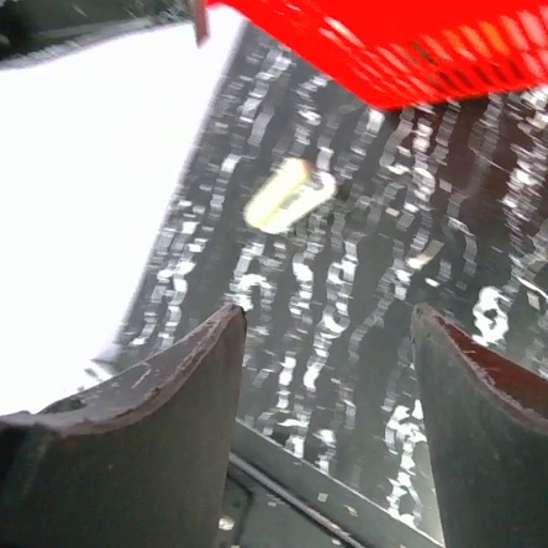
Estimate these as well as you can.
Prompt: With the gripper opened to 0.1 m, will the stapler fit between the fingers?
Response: Yes.

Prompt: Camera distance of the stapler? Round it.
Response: Roughly 0.53 m.

